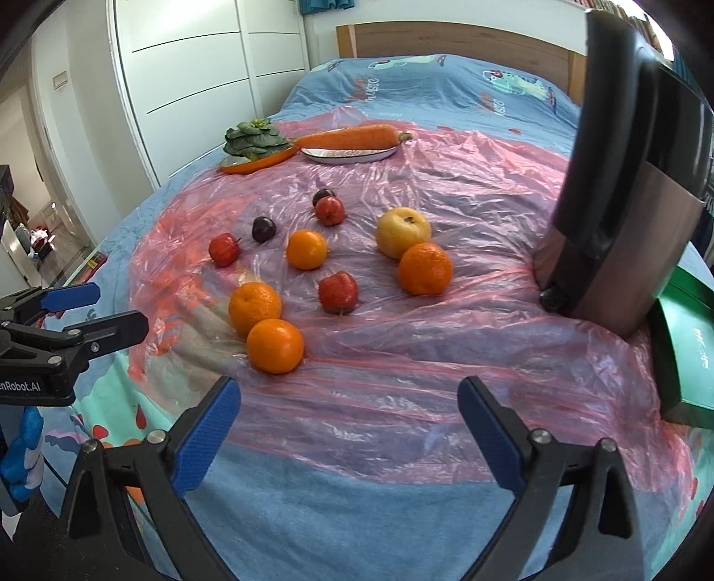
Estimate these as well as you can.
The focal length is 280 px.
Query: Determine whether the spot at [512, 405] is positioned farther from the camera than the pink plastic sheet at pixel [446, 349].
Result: No
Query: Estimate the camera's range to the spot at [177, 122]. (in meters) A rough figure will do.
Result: 0.78 m
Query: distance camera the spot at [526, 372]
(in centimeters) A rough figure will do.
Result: 15 cm
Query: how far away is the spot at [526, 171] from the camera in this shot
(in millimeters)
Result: 333 mm
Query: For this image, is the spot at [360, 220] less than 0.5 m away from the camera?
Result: Yes
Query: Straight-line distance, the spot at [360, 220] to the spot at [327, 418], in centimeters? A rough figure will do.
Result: 21 cm
